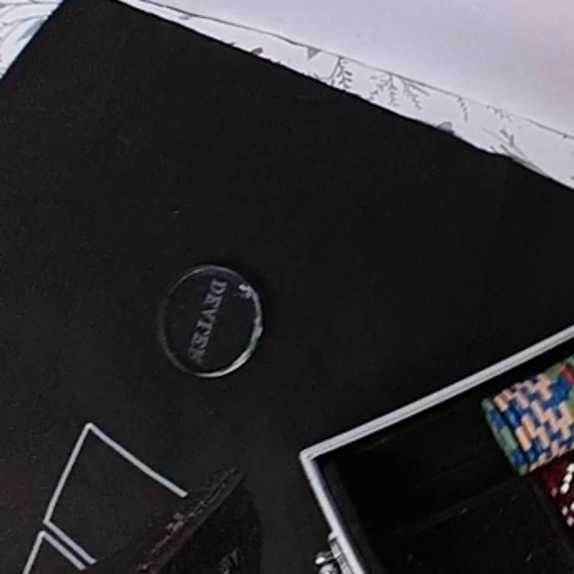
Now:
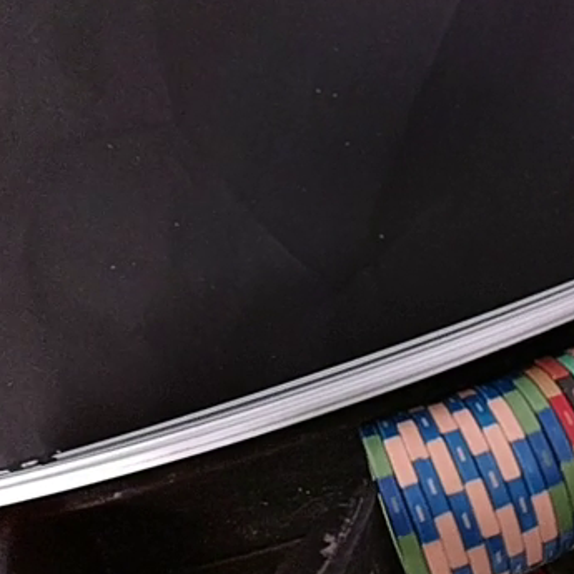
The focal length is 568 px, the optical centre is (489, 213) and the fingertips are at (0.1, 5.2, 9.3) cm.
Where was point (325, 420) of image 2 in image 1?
[465, 393]
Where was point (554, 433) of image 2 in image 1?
[564, 382]
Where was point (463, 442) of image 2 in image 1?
[527, 390]
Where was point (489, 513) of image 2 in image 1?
[542, 413]
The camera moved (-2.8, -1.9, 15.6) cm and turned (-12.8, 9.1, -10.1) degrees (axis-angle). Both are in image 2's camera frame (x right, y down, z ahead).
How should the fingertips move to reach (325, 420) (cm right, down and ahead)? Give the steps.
Same point in image 1: (465, 393)
Lens distortion: significant, but it mostly cancels in the depth
Corrected for the turn = (465, 393) rotated by (12.8, -9.1, 10.1) degrees = (357, 249)
Parallax in y = 249 − 420 = -171 px
Pixels from centre = 249 − 213 = 36 px
Depth = (focal length × move down − pixels from centre × move ahead) / parallax = (568 × (-1.9) − 36 × 15.6) / (-171) = (-1079.2 − 561.6) / (-171) = -1640.8 / (-171) = 9.6 cm
Right of the camera ≈ -3.0 cm
Down from the camera ≈ 3.8 cm
From the fingertips = (right, down, depth) − fingertips = (-3.0, 3.8, 9.6) − (0.1, 5.2, 9.3) = (-3.1, -1.4, 0.3) cm
If I closed now, would that point be between the fingertips? maybe
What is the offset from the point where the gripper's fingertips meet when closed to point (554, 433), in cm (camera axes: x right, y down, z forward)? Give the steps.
Same point in image 1: (564, 382)
Lens distortion: significant, but it mostly cancels in the depth
Corrected for the turn = (564, 382) rotated by (12.8, -9.1, 10.1) degrees = (454, 252)
Parallax in y = 252 − 433 = -181 px
Pixels from centre = 252 − 213 = 39 px
Depth = (focal length × move down − pixels from centre × move ahead) / parallax = (568 × (-1.9) − 39 × 15.6) / (-181) = (-1079.2 − 608.4) / (-181) = -1687.6 / (-181) = 9.3 cm
Right of the camera ≈ 1.1 cm
Down from the camera ≈ 3.8 cm
From the fingertips = (right, down, depth) − fingertips = (1.1, 3.8, 9.3) − (0.1, 5.2, 9.3) = (1.0, -1.4, 0.0) cm
If I closed now, would that point be between the fingertips? maybe
